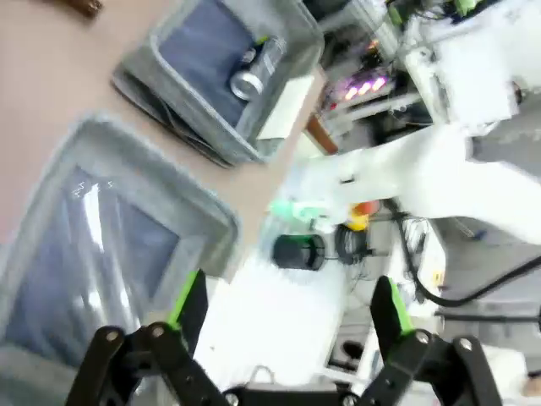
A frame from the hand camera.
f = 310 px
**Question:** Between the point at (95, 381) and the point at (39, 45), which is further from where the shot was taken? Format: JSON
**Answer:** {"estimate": "point at (39, 45)"}

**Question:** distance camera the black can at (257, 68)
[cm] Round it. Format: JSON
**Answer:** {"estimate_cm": 43}

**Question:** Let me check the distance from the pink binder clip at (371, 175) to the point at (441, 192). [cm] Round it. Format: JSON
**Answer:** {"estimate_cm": null}

